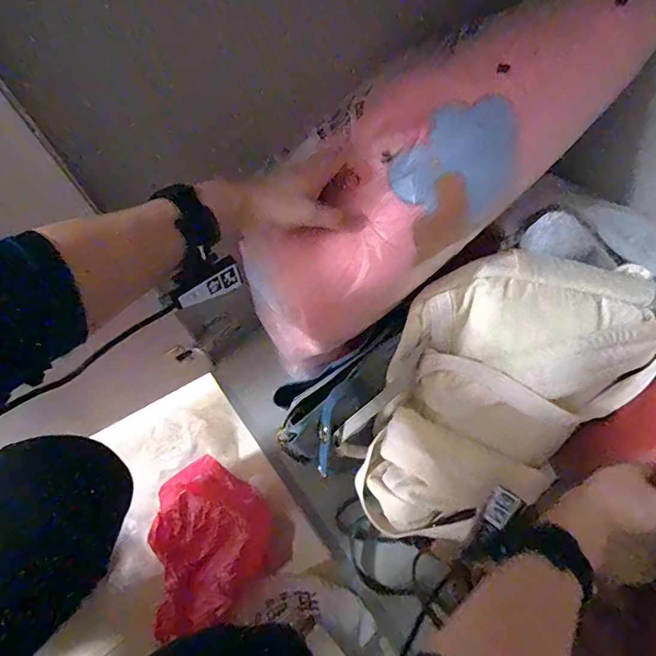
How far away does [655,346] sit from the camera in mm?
592

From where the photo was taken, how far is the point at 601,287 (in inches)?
22.14

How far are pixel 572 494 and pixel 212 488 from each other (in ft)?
1.671

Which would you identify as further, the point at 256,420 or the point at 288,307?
the point at 256,420

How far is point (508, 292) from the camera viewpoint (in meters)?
0.542

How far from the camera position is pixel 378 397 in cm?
56.2

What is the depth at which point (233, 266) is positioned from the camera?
0.431 m

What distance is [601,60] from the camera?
484 mm

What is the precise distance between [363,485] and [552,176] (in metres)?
0.448

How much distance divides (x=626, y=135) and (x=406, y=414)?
16.95 inches

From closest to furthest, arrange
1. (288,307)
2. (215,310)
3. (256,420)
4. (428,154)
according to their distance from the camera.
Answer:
(428,154)
(288,307)
(215,310)
(256,420)

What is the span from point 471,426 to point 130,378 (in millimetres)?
494

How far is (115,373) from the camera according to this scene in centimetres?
66.6

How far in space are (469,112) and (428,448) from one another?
0.366 metres

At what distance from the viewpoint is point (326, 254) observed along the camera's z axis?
475mm

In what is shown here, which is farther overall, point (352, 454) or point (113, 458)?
point (352, 454)

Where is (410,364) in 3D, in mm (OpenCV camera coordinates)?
(99, 44, 556)

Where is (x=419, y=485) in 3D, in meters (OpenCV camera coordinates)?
(0.108, 0.186, 0.547)

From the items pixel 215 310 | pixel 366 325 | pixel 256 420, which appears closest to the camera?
pixel 366 325

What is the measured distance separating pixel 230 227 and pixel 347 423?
27.4cm

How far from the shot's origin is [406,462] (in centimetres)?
55.7

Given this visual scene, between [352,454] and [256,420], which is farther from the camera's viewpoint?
[256,420]

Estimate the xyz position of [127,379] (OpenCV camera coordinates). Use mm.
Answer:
(-303, 78, 697)
